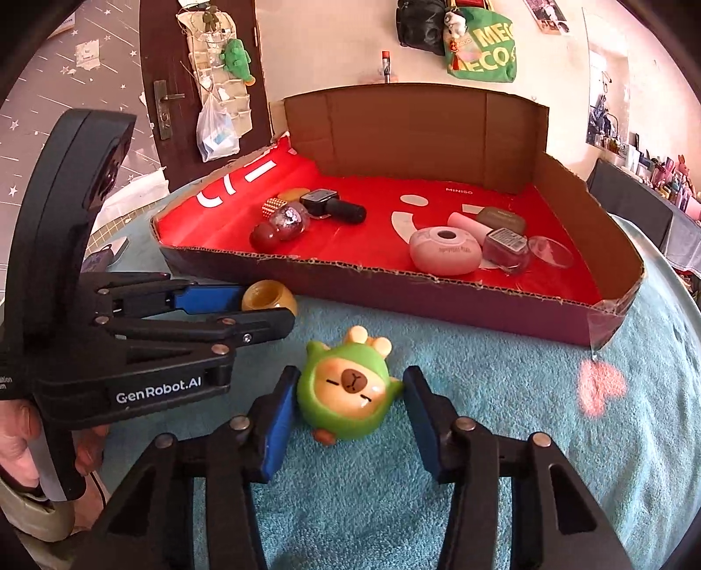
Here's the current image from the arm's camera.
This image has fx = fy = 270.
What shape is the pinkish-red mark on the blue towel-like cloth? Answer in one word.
Heart
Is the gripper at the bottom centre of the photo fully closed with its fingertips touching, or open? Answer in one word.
Open
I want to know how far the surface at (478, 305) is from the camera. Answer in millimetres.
126
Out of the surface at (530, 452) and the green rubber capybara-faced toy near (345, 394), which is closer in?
surface at (530, 452)
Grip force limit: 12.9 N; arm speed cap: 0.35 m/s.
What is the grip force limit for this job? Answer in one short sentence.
The grip force limit is 12.9 N.
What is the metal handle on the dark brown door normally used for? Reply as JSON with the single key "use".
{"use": "opening and closing the door"}
